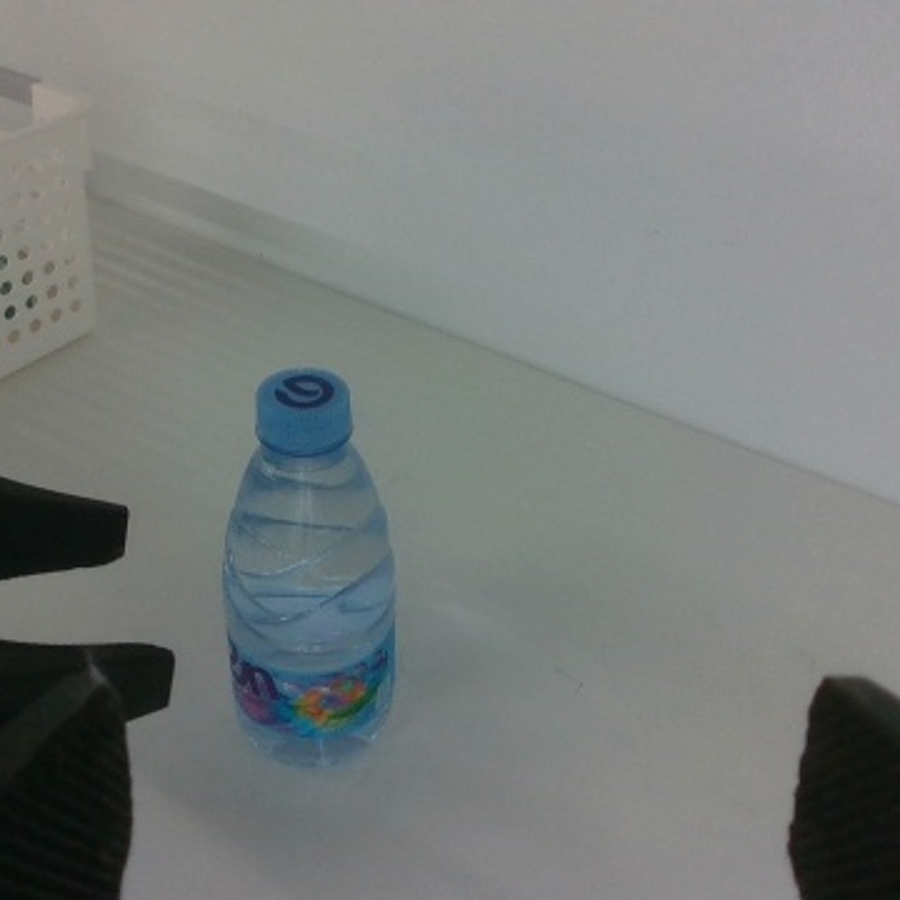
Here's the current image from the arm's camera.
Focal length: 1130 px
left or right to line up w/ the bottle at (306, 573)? left
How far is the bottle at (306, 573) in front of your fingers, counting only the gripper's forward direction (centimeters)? around 24.6 cm
